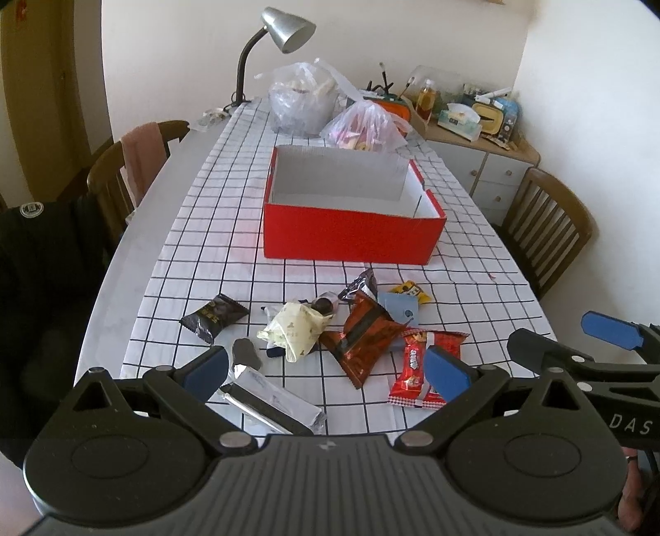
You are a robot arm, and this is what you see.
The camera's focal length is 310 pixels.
Question: From where the camera stands, is the surface at <203, 212> or the surface at <102, 296> closer?
Answer: surface at <102, 296>

Question: Distance of the table @ <136, 264> from the lens, in millimeters?
Answer: 438

Question: Pick the nearer of the box @ <351, 237> and the surface at <451, 381>.
Answer: surface at <451, 381>

Question: How far back is the checked cloth @ <454, 264> relative to the surface at <241, 404>, as seen by the camera, in millimeters?
Answer: 237

